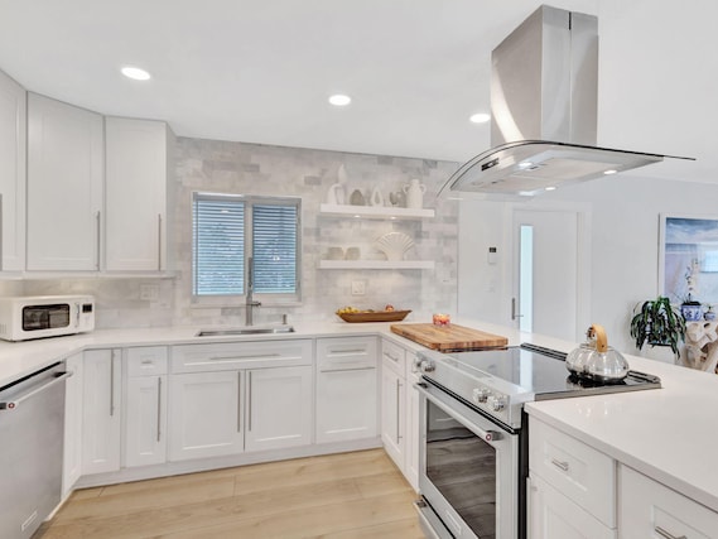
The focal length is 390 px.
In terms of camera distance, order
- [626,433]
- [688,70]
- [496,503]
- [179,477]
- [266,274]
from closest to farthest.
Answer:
[626,433]
[496,503]
[688,70]
[179,477]
[266,274]

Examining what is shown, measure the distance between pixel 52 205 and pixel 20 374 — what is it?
112cm

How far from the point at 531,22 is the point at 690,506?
1602 mm

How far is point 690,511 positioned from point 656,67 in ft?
6.58

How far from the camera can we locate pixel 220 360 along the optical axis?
8.21 feet

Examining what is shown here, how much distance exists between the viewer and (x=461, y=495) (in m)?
1.59

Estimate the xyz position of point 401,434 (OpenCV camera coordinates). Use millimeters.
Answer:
(267, 1024, 2386)

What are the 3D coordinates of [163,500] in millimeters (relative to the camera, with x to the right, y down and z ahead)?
(-1121, 1325, 2223)

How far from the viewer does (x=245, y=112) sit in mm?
2516

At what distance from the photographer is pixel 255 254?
3166 millimetres

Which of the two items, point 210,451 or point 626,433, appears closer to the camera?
point 626,433

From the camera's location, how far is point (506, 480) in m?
1.28

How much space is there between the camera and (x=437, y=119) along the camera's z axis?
260cm

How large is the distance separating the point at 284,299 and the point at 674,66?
282 centimetres

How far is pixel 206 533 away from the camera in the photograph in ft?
6.37

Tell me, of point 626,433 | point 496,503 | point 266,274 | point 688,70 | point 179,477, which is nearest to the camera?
point 626,433

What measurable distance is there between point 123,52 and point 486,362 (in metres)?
2.22

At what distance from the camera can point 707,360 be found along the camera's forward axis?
370 cm

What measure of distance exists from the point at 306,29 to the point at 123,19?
74 cm

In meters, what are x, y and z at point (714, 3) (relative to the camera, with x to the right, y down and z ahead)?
(1.31, -0.98, 1.41)

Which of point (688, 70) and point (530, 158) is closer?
point (530, 158)

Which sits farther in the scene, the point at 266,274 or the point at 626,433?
the point at 266,274

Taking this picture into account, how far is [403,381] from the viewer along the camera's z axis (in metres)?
2.37
